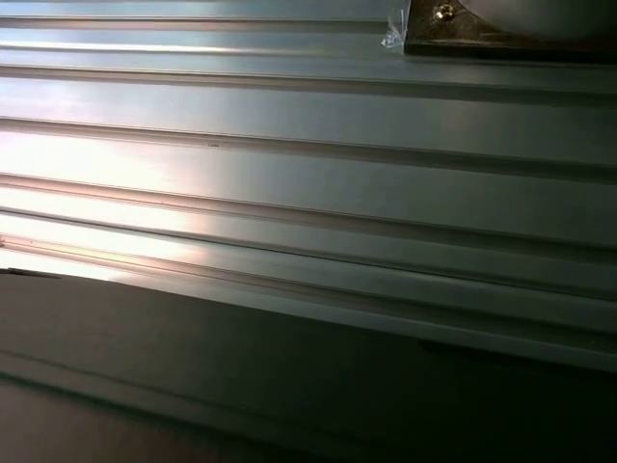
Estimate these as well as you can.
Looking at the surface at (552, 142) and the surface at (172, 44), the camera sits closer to the surface at (552, 142).
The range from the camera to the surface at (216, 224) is 23 cm.
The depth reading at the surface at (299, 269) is 22 cm.
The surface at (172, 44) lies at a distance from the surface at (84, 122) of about 8 cm.
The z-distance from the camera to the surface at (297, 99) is 22 cm.
